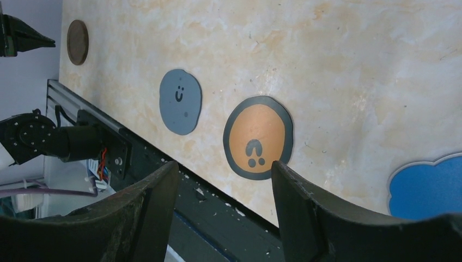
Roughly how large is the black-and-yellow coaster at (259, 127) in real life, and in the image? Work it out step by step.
Physical size ≈ 8.8 cm
Edge pixels: (257, 96), (257, 179)
Size in pixels = 179 - 96 = 83 px
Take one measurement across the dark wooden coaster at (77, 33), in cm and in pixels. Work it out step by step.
Physical size ≈ 8.9 cm
Edge pixels: (77, 20), (77, 65)
Size in pixels = 65 - 20 = 45 px
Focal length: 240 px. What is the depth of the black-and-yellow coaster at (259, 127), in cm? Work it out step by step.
Distance = focal length × physical size / size in pixels = 240 × 8.8 / 83 = 25.4 cm
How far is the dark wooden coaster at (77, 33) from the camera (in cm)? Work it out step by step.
Distance = focal length × physical size / size in pixels = 240 × 8.9 / 45 = 47.5 cm
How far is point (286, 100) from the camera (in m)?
0.23
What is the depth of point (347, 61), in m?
0.19
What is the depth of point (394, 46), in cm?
17.4
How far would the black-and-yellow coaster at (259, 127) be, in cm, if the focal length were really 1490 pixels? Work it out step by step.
Distance = focal length × physical size / size in pixels = 1490 × 8.8 / 83 = 158.0 cm
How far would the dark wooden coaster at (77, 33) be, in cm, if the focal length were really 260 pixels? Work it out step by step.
Distance = focal length × physical size / size in pixels = 260 × 8.9 / 45 = 51.4 cm
